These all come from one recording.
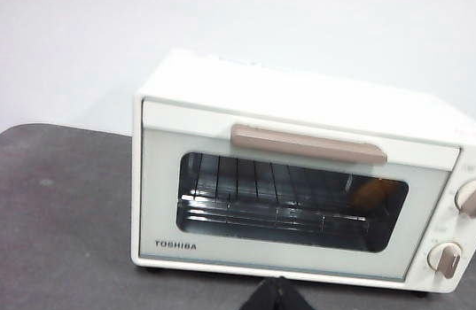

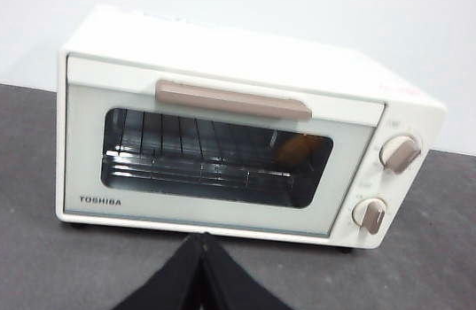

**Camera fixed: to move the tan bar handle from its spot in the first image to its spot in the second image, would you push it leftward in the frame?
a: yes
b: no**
a

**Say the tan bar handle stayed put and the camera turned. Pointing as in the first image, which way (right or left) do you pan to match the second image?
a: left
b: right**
b

